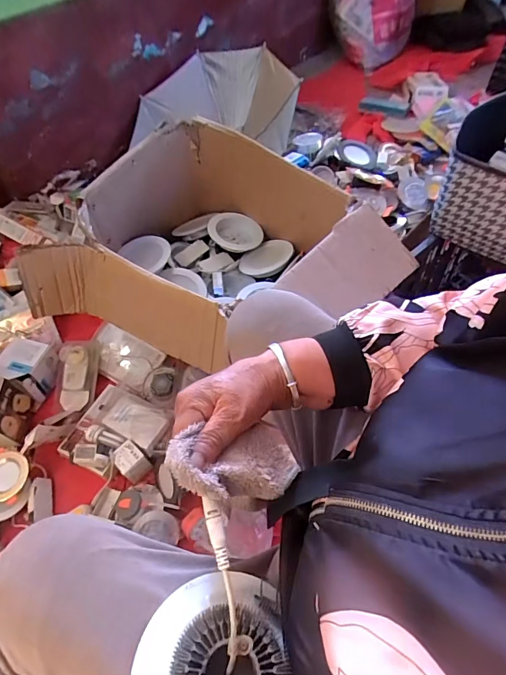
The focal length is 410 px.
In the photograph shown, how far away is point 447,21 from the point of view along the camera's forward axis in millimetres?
2145

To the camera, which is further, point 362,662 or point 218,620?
point 218,620

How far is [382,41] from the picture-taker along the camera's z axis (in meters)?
1.97

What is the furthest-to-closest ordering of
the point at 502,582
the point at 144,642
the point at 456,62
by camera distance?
the point at 456,62, the point at 144,642, the point at 502,582

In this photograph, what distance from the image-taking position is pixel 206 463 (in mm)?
301

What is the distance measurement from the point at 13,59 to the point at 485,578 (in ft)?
5.23

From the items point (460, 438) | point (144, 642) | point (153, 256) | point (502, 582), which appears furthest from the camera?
point (153, 256)

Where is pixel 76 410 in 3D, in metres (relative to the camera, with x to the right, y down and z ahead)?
(-0.401, 0.166, 0.927)

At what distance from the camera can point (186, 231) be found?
42.81 inches

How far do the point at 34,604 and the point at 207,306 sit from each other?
452 mm

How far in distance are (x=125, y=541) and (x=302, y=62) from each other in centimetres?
266.4

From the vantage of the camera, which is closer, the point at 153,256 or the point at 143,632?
the point at 143,632

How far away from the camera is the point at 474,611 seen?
163 mm

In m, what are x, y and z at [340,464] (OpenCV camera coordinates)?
(0.064, 0.092, 0.298)

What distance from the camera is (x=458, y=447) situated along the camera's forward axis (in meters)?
0.22

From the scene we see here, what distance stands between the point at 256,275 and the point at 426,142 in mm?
997

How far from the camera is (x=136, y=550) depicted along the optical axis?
365 mm

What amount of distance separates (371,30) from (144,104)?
1.36 metres

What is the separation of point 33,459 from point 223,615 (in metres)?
0.69

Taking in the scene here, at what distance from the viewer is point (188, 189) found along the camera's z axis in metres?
1.11

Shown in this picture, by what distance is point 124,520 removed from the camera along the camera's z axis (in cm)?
75.5

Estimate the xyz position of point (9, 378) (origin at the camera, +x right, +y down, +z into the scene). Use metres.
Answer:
(-0.528, 0.089, 0.885)

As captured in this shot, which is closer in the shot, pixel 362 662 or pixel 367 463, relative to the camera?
pixel 362 662
